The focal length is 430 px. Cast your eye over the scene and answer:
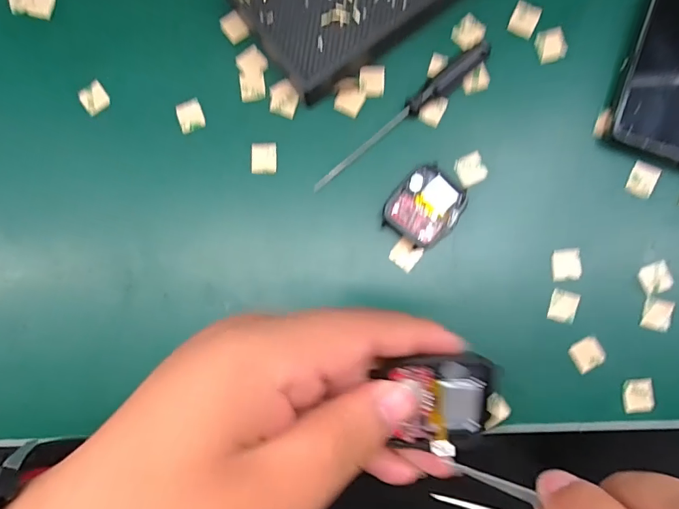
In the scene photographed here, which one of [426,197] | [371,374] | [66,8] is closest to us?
[371,374]

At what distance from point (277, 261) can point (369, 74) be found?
5.11 inches

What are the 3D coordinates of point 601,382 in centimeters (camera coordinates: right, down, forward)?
(15.2, 7.4, 24.7)

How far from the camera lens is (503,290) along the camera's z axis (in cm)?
25.2

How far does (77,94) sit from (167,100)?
58 millimetres

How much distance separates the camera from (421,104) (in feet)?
0.837

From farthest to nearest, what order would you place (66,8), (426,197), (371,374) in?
(66,8), (426,197), (371,374)

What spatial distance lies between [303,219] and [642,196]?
20.2cm

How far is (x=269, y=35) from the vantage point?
25.9 cm

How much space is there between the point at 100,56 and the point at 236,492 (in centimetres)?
27.9

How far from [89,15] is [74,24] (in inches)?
0.48

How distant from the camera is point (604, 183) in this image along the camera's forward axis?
25.4 centimetres

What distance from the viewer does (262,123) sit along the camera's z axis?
267mm

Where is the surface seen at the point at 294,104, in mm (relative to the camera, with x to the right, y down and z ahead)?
(-28, -93, 265)

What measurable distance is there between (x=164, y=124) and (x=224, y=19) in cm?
7.7

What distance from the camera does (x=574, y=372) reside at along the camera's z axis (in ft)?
0.813

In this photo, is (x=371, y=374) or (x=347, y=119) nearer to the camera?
(x=371, y=374)

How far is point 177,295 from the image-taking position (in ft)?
0.856

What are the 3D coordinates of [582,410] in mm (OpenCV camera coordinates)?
(140, 90, 246)

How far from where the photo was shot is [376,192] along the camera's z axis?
25.7cm

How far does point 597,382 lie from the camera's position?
24.6cm
